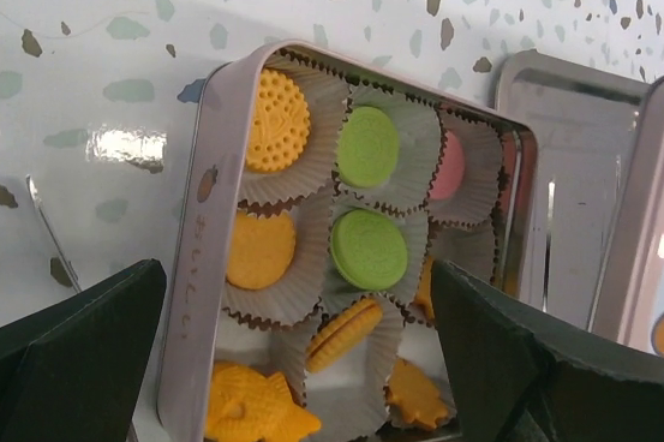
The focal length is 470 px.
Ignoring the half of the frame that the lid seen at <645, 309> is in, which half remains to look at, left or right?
left

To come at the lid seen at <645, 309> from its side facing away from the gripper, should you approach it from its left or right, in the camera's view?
right

